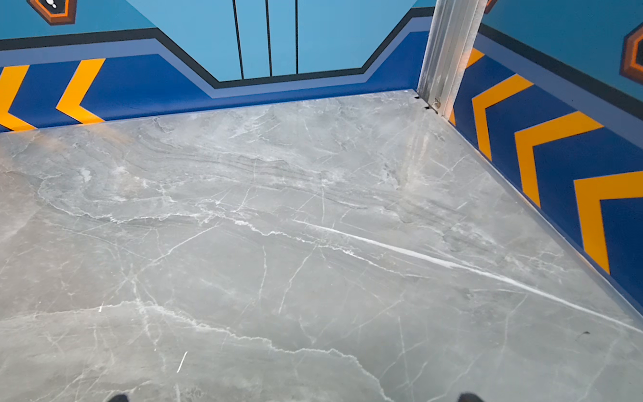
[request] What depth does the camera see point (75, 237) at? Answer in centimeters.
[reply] 24.0
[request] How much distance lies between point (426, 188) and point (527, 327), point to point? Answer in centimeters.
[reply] 13.1
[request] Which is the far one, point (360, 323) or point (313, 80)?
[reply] point (313, 80)
